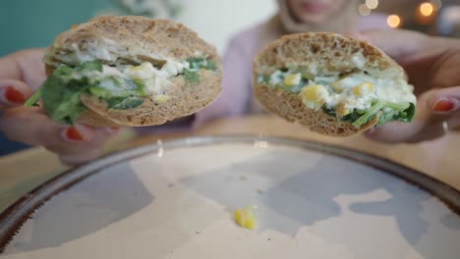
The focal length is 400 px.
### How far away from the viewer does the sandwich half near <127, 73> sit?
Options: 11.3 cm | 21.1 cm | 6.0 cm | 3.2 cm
21.1 cm

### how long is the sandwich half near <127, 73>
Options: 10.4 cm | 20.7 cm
10.4 cm

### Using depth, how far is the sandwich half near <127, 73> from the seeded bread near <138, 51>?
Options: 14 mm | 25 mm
14 mm

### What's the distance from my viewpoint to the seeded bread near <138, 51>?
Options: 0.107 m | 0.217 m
0.217 m

